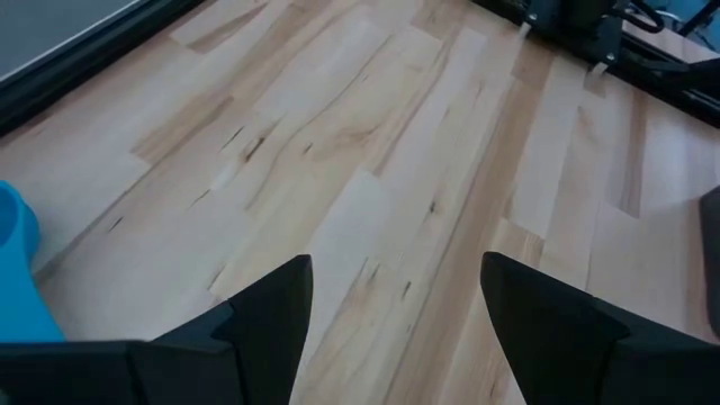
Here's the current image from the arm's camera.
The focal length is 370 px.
### How far does the hand need to go straight ahead to be even with the light blue cup at (28,326) in centimeters?
5.8 centimetres.

### Is the target, the light blue cup at (28,326), left or right of where the fingers are?
Left.

### wrist view, fingers at the light blue cup at (28,326), up or down?
Down.

